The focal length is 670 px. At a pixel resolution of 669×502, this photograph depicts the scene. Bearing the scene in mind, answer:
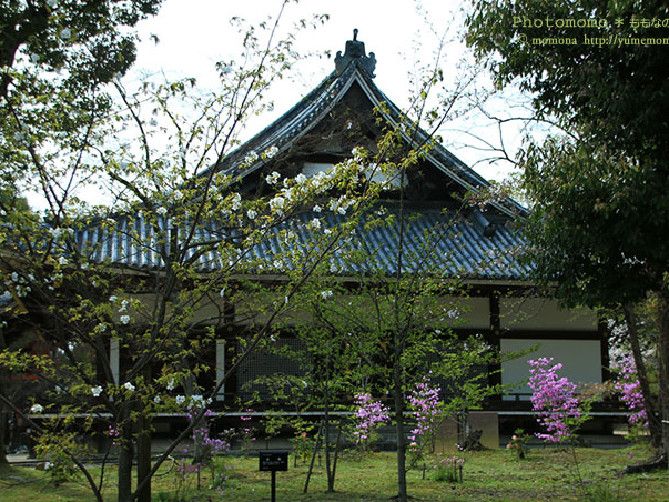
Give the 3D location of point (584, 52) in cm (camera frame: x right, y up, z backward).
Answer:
(231, 183, -615)

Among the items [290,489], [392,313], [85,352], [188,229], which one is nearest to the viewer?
[188,229]

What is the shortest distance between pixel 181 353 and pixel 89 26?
6614 mm

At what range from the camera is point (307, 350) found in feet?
29.9

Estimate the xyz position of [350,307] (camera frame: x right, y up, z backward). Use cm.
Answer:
(18, -65, -767)

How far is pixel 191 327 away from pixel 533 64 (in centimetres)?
418

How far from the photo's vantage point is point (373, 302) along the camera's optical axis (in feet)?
25.7

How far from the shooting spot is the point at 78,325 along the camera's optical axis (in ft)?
17.2

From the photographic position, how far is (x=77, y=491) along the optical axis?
963 cm

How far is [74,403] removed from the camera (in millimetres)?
5315

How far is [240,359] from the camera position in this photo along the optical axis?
5.20m

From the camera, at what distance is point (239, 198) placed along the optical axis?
5304 mm

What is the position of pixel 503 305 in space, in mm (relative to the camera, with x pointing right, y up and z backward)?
(3803, -1238, -14988)

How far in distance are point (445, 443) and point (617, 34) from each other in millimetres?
9427

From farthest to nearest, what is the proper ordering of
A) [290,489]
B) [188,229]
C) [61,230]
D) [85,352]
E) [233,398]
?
1. [85,352]
2. [233,398]
3. [290,489]
4. [188,229]
5. [61,230]

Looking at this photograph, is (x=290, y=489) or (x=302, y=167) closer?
(x=290, y=489)

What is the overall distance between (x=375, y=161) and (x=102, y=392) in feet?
9.11

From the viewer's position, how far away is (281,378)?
9701mm

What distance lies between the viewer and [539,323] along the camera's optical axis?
1528 cm

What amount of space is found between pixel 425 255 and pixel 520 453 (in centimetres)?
713

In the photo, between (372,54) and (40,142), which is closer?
(40,142)

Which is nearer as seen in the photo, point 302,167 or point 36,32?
point 36,32

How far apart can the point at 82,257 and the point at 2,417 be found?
858 cm
